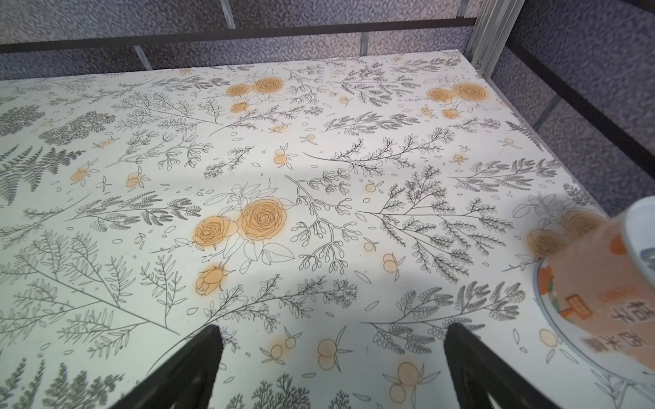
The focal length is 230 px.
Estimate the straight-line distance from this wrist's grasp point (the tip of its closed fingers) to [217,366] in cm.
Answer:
4.8

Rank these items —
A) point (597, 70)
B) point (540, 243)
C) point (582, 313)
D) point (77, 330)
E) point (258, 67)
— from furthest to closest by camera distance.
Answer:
point (258, 67) → point (597, 70) → point (540, 243) → point (77, 330) → point (582, 313)

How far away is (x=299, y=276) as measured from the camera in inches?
6.27

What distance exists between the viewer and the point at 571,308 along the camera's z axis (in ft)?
0.426

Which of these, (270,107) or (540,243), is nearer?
(540,243)

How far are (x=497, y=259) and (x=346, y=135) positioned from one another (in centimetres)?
16.9

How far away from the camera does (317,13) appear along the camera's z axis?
347 mm

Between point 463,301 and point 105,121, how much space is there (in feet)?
1.323

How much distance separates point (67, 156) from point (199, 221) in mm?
183

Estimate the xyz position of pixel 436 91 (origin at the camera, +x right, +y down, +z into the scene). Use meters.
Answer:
(0.135, -0.136, 0.292)

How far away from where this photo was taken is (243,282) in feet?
0.517

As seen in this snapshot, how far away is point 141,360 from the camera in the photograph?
0.445ft

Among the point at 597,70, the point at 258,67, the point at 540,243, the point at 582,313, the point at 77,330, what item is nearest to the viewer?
the point at 582,313

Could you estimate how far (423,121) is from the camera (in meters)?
0.258

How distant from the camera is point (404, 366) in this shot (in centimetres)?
12.9

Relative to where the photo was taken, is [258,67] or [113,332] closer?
[113,332]

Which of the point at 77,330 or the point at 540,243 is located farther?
the point at 540,243

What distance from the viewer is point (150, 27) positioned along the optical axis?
0.341 m

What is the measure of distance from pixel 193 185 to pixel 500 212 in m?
0.268

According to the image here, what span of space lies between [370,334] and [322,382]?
36 mm

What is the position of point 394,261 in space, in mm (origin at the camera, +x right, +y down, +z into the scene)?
(46, 37, 165)

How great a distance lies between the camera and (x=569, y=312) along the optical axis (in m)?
0.131

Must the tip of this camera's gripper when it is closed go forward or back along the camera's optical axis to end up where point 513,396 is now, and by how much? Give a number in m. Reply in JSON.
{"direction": "back", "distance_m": 0.035}

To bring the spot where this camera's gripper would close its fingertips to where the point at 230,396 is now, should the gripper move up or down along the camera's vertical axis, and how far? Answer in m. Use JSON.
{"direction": "down", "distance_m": 0.045}

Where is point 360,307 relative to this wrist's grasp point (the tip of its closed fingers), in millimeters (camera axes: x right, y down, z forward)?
(18, 10, 52)

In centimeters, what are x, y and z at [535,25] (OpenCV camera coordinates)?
(27.8, -23.0, 31.0)

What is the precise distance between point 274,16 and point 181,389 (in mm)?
423
